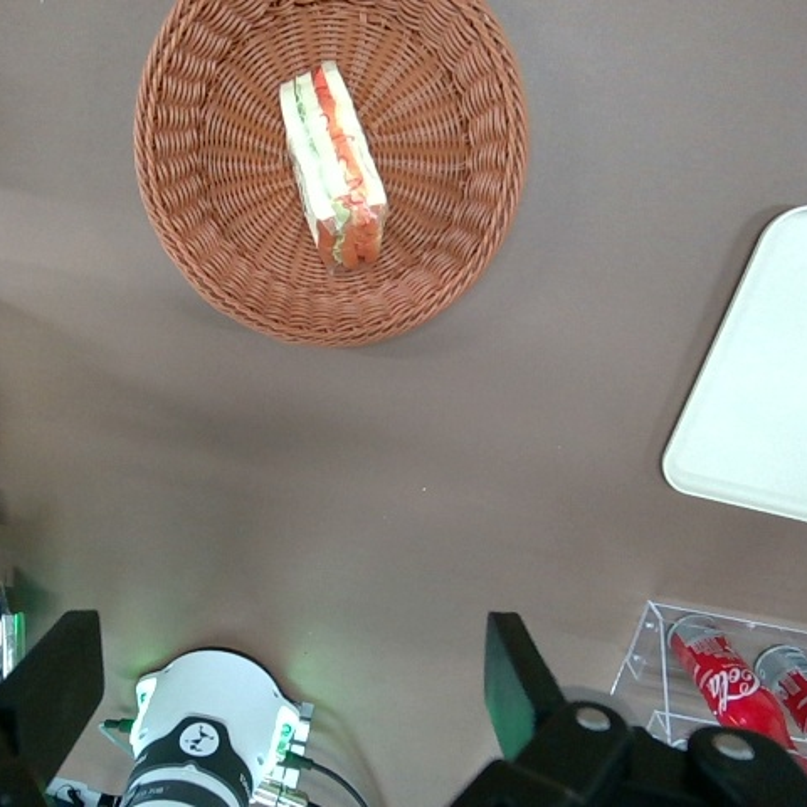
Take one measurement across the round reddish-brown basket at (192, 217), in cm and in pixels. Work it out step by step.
Real span ≈ 29.2 cm
Opposite edges: (137, 173), (525, 173)
Span in the image = 525 - 137 = 388 px
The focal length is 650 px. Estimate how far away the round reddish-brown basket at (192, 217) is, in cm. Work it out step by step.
Depth = focal length * real span / span in the image = 650 * 29.2 / 388 = 48.9 cm
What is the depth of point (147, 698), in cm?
70.2
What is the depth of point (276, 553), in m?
0.678
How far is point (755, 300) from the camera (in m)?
0.548
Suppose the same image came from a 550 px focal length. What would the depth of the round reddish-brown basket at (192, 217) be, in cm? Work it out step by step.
Depth = focal length * real span / span in the image = 550 * 29.2 / 388 = 41.4 cm
